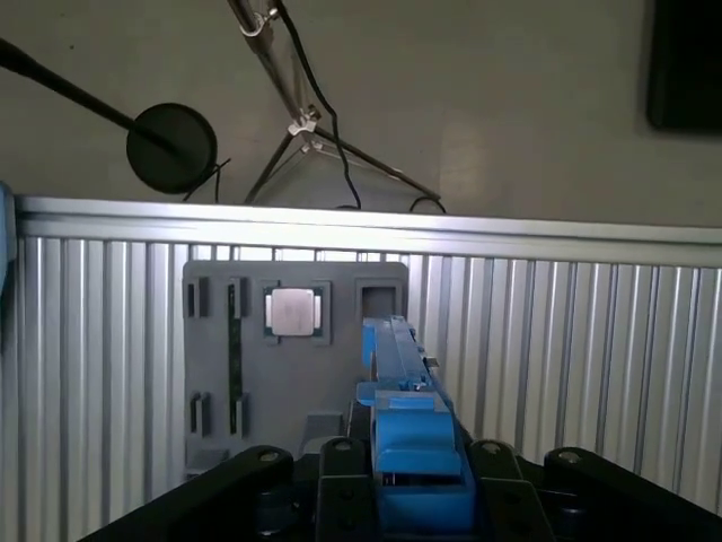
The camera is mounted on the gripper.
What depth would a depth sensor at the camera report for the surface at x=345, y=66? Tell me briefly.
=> Roughly 1.197 m.
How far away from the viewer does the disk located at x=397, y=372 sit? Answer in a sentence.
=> That's 0.155 m.
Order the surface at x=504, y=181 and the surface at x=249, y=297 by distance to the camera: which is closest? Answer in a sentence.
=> The surface at x=249, y=297 is closer to the camera.
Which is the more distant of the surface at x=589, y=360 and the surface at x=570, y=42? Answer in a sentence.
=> It's the surface at x=570, y=42.
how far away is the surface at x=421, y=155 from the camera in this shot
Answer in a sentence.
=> The camera is 1.202 m from the surface at x=421, y=155.
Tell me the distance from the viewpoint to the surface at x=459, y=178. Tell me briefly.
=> About 1.207 m.
